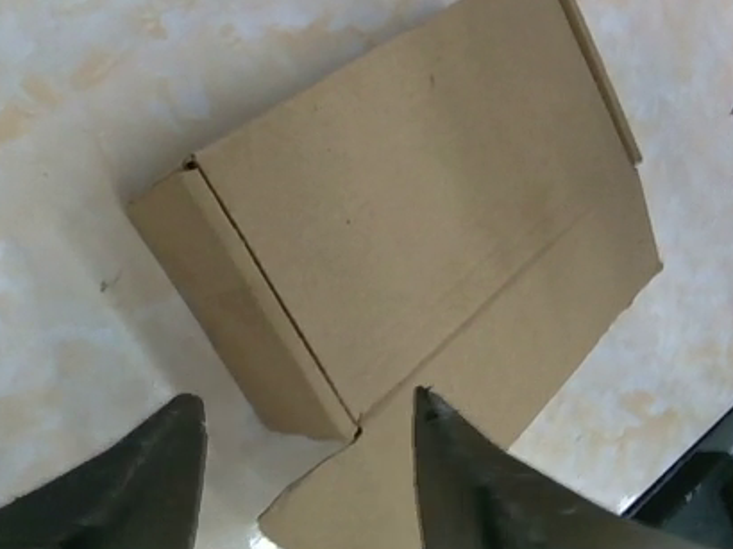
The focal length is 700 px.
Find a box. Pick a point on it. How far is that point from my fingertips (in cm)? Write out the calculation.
Where the fingertips would meet: pixel (305, 409), depth ≈ 14.9 cm
Box: pixel (424, 220), depth ≈ 22.2 cm
Forward = object depth - fingertip depth = 22.2 - 14.9 = 7.3 cm
Right of the fingertips ≈ 3.8 cm
Down from the fingertips ≈ -5.0 cm
Distance = √(forward² + right² + down²) = √(7.3² + 3.8² + (-5.0)²) = 9.6 cm
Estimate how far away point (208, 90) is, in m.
0.24
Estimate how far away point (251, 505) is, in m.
0.24
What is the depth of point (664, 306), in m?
0.38
